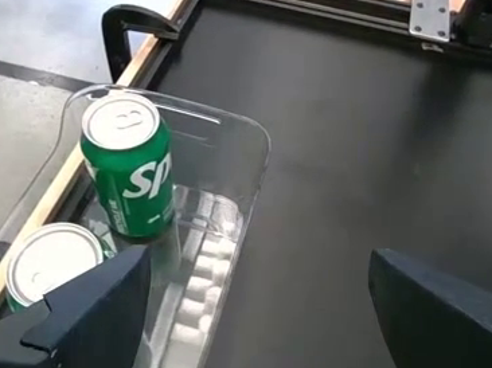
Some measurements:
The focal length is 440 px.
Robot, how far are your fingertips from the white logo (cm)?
22.7 centimetres
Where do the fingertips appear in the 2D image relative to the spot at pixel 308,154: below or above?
below
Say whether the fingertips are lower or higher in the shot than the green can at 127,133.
lower
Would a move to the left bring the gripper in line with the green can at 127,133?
yes
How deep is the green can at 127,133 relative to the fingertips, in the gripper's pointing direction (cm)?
20.2 centimetres
